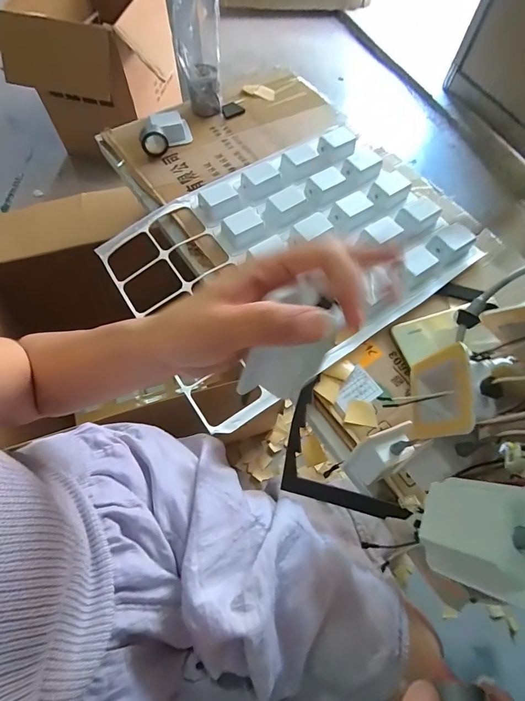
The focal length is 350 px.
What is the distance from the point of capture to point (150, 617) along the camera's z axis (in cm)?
32.6

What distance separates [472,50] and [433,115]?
0.25 m

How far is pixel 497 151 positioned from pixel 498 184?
0.461ft

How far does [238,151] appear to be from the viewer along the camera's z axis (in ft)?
2.07

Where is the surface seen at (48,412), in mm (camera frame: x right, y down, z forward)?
(-214, 62, 351)

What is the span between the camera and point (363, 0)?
2020 millimetres

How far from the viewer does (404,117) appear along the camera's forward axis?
165.7 centimetres

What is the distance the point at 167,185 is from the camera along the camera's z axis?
59.1 cm

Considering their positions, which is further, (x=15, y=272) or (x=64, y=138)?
(x=64, y=138)

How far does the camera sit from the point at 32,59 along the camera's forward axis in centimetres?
109.8

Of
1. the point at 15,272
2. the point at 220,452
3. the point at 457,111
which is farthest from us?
the point at 457,111

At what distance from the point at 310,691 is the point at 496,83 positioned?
6.843ft

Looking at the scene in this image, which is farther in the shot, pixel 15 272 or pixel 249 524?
pixel 15 272

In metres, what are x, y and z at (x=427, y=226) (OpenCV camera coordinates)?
(0.264, -0.199, 0.561)

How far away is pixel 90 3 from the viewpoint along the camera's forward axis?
126.7 cm

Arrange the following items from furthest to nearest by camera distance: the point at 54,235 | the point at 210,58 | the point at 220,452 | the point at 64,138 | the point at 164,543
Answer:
1. the point at 64,138
2. the point at 54,235
3. the point at 210,58
4. the point at 220,452
5. the point at 164,543

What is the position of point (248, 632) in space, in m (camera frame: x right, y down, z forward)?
(-0.012, 0.240, 0.298)

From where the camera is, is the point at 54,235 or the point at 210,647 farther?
the point at 54,235

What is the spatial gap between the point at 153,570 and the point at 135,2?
1.58m

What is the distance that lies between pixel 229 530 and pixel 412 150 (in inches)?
72.53

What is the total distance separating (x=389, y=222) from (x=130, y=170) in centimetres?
44.4

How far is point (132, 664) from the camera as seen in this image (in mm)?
324

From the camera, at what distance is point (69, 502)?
33.3 centimetres
